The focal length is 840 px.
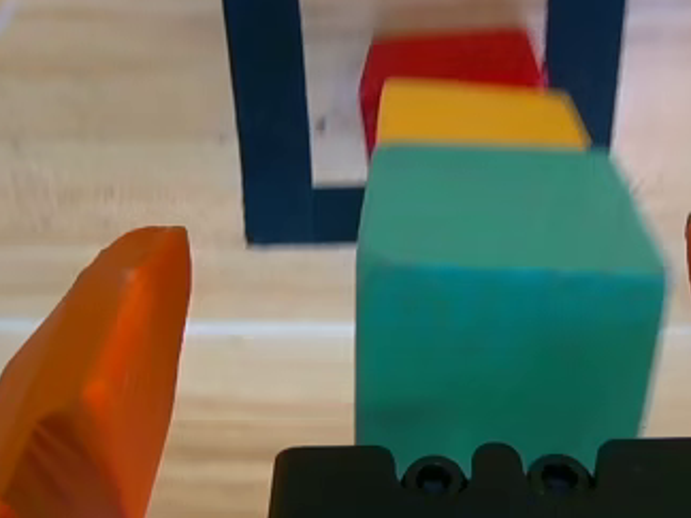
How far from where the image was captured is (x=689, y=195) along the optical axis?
0.227 metres

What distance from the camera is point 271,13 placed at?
0.212 meters

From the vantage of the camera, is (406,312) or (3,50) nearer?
(406,312)

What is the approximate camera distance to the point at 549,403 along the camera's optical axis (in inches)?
4.53

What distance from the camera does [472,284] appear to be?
10.6 centimetres

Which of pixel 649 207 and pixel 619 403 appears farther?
pixel 649 207

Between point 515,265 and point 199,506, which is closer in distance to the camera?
point 515,265

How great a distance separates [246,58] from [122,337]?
0.420 ft

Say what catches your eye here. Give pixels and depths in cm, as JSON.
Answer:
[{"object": "green cube", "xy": [506, 305], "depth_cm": 10.7}]

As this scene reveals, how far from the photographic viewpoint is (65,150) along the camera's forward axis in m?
0.238

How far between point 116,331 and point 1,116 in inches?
5.96

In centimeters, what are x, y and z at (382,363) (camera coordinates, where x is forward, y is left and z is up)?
(11.6, -0.5, -1.4)

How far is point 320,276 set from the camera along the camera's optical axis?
251mm

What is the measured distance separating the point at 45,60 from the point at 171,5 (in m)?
0.039

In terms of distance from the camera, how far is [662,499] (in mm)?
74

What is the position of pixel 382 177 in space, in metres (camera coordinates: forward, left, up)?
(0.122, -0.006, 0.012)

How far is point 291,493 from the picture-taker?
0.077 metres

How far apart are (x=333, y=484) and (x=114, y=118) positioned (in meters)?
0.176
